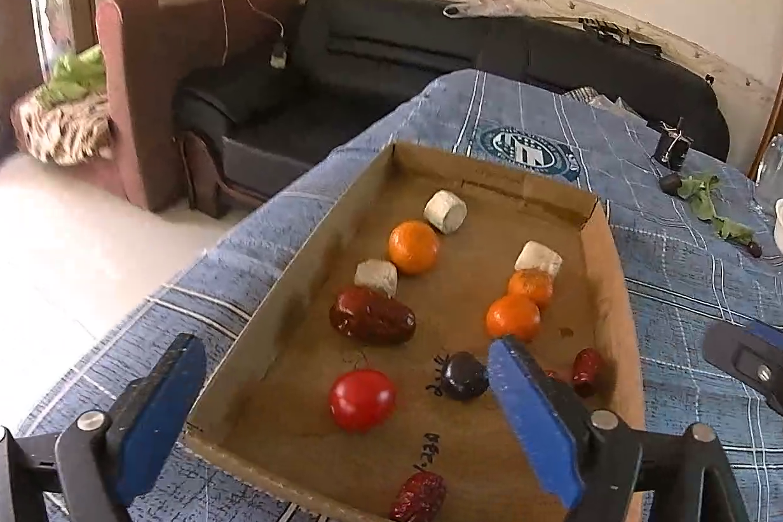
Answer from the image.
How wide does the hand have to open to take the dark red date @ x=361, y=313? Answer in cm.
2.9cm.

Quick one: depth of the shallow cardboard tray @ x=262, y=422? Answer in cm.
17.4cm.

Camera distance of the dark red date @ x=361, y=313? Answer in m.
0.207m.

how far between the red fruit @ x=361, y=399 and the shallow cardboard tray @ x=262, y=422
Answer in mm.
53mm.

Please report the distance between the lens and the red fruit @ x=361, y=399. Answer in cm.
16.5cm.

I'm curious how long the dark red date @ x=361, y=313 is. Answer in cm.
4.7cm.

